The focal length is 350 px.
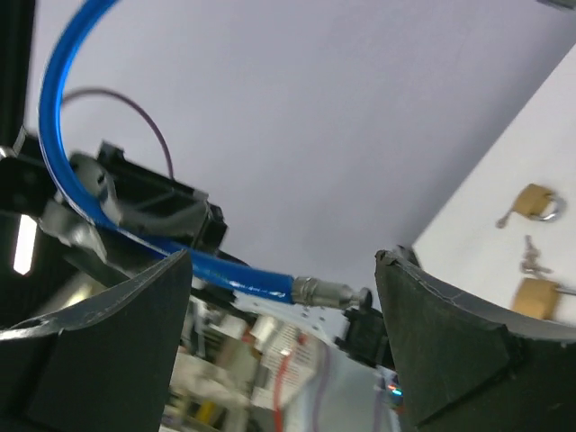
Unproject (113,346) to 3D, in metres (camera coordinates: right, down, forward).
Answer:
(-0.040, 0.029, 0.079)

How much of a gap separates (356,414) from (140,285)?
2.405 ft

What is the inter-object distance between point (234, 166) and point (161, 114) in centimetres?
19.3

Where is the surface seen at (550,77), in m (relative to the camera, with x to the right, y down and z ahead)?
(0.460, -0.244, 0.609)

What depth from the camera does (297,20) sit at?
2.168 feet

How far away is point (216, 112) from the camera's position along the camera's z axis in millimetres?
755

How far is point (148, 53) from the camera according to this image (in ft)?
2.336

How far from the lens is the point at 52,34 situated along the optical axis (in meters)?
0.689

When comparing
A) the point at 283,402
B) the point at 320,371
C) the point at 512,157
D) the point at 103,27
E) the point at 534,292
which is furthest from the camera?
the point at 283,402

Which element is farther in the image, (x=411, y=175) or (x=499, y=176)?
(x=411, y=175)

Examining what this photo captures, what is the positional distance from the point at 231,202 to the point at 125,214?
0.687 metres

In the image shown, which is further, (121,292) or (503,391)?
(121,292)

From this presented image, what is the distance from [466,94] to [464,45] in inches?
3.55

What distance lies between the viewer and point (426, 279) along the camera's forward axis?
107mm

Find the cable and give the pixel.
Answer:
(51, 126)

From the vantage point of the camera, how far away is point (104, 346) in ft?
0.249

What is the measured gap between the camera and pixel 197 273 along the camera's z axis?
0.162 meters

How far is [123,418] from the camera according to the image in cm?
8.6
